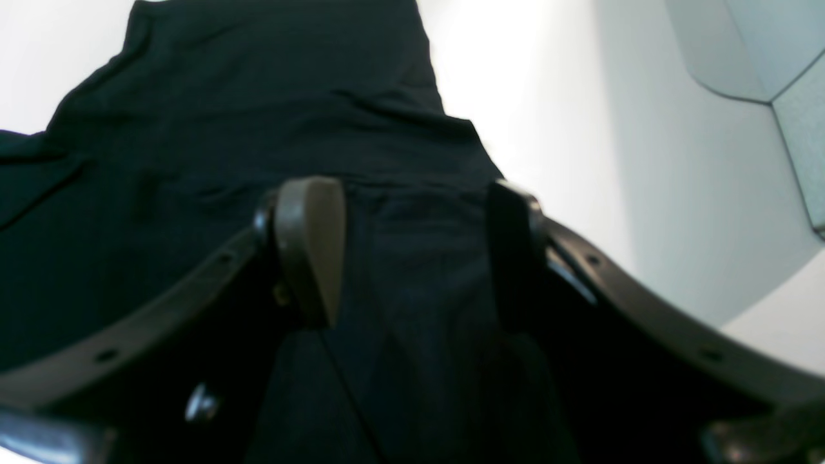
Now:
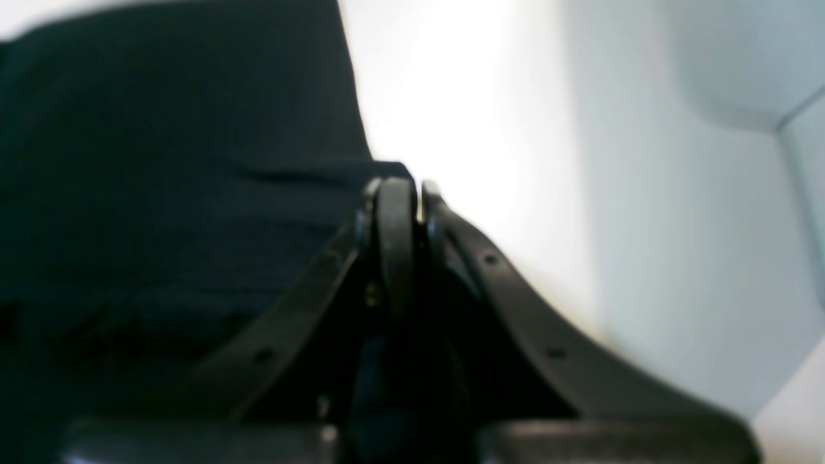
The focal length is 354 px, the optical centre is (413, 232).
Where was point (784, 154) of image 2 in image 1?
[773, 124]
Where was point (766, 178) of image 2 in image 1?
[757, 141]
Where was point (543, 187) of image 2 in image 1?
[578, 140]
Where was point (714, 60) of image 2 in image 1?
[718, 51]
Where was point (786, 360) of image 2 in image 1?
[767, 274]
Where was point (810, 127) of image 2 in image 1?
[792, 101]
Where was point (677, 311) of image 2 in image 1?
[681, 233]
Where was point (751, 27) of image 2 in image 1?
[749, 25]
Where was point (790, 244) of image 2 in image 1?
[774, 192]
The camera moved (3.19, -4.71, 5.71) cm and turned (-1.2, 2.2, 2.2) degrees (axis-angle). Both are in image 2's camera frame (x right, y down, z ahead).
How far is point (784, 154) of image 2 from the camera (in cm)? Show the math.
Same point in image 1: (773, 124)
Lens distortion: small
With the camera's turn undone = (773, 124) rotated by (1.2, -2.2, -2.2) degrees = (744, 107)
Shift in y = 107 - 154 = -47 px
Pixels from centre = 107 - 232 = -125 px
Depth = (focal length × move down - pixels from centre × move ahead) / shift = (354 × (-4.71) - (-125) × 5.71) / (-47) = (-1667.34 - (-713.75)) / (-47) = -953.59 / (-47) = 20.3 cm
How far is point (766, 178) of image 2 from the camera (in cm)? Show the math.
Same point in image 1: (757, 141)
Lens distortion: small
With the camera's turn undone = (757, 141) rotated by (1.2, -2.2, -2.2) degrees = (730, 124)
Shift in y = 124 - 178 = -54 px
Pixels from centre = 124 - 232 = -108 px
Depth = (focal length × move down - pixels from centre × move ahead) / shift = (354 × (-4.71) - (-108) × 5.71) / (-54) = (-1667.34 - (-616.68)) / (-54) = -1050.66 / (-54) = 19.5 cm
